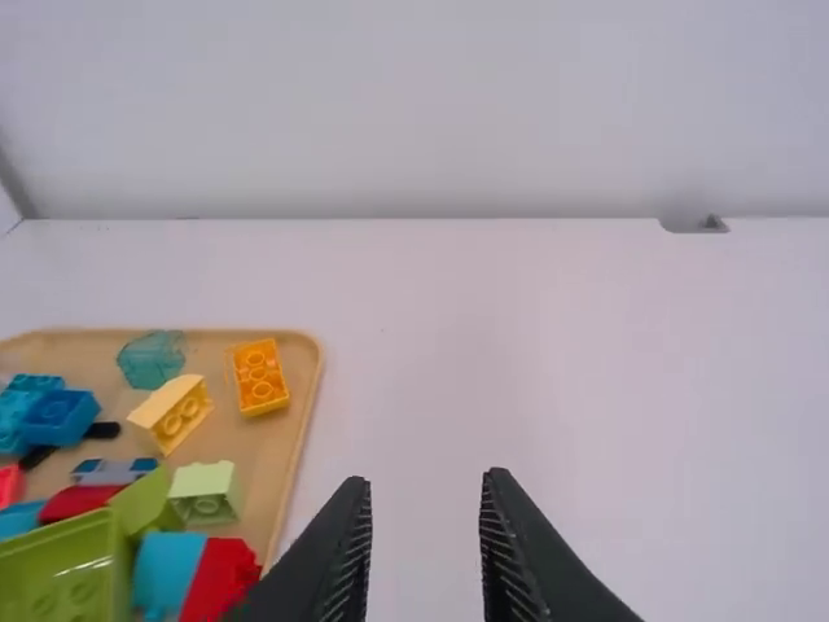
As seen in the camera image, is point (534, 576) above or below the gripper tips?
Below
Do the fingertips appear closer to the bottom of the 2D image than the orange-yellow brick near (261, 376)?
Yes
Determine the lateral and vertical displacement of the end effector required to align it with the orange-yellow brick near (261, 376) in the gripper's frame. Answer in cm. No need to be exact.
11 to the left; 12 down
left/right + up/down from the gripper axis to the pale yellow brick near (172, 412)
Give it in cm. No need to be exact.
16 to the left; 13 down
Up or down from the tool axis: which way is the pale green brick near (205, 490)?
down
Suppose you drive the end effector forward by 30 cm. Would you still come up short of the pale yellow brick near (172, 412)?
No
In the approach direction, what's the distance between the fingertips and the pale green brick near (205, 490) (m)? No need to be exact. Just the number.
0.13
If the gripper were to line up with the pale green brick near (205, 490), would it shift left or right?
left
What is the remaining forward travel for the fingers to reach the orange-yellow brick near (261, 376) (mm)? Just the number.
226
